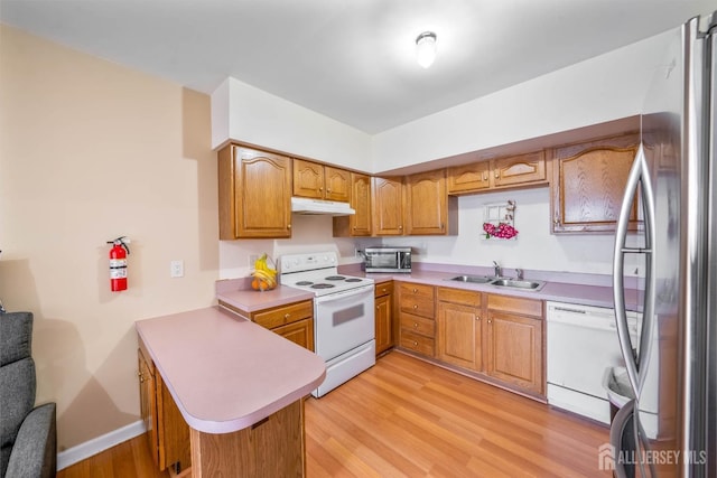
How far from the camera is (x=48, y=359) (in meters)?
1.54

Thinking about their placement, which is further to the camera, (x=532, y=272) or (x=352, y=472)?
(x=532, y=272)

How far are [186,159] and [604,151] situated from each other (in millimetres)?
3101

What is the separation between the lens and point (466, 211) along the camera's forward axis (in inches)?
118

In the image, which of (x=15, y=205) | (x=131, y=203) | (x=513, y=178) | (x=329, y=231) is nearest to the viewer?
(x=15, y=205)

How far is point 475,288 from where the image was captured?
2.37 meters

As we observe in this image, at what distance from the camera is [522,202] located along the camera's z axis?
2.64m

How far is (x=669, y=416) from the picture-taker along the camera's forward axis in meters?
0.51

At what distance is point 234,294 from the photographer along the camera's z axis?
2.17 meters

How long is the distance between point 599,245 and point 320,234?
2.54 metres

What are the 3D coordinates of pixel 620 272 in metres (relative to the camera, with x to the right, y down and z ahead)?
(0.81, 0.10, 0.84)

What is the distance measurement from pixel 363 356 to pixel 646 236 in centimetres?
229

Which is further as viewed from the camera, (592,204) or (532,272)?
(532,272)

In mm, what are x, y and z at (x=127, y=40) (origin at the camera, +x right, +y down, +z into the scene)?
(-1326, -1137, 1558)

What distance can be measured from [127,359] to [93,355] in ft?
0.59

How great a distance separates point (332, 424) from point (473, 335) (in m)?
1.38

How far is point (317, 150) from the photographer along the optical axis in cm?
252

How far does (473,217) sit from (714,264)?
103 inches

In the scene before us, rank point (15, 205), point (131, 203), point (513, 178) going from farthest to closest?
point (513, 178) → point (131, 203) → point (15, 205)

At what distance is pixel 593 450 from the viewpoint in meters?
1.64

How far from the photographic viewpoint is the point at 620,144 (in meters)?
1.94

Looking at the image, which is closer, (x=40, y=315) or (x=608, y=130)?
(x=40, y=315)

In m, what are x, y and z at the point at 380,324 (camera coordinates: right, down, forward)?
(0.23, 0.88, 2.82)
